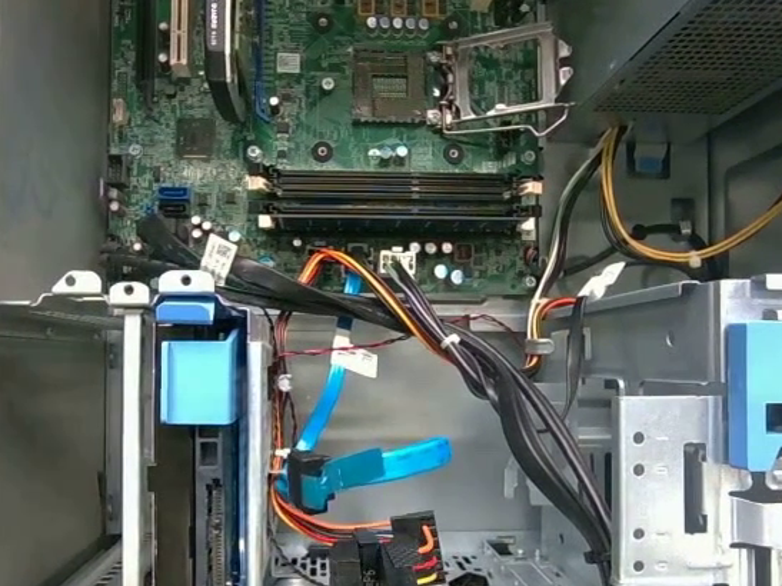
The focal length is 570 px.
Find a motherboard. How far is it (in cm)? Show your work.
Pixel: (278, 129)
Edges: (110, 149), (539, 149)
Apparent size = 539 − 110 = 429 px
True size ≈ 24.3 cm
Depth = focal length × true size / apparent size = 570 × 24.3 / 429 = 32.3 cm
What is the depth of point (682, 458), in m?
0.176
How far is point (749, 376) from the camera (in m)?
0.168
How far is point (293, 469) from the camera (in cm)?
23.6
